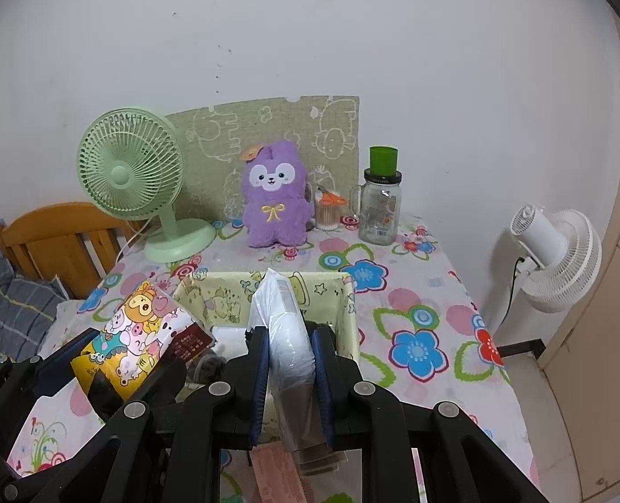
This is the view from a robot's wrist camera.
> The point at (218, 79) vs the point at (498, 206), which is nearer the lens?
point at (218, 79)
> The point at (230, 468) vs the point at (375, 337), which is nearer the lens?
point at (230, 468)
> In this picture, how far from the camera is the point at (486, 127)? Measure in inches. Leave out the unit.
20.6
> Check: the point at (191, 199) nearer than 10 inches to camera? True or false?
false
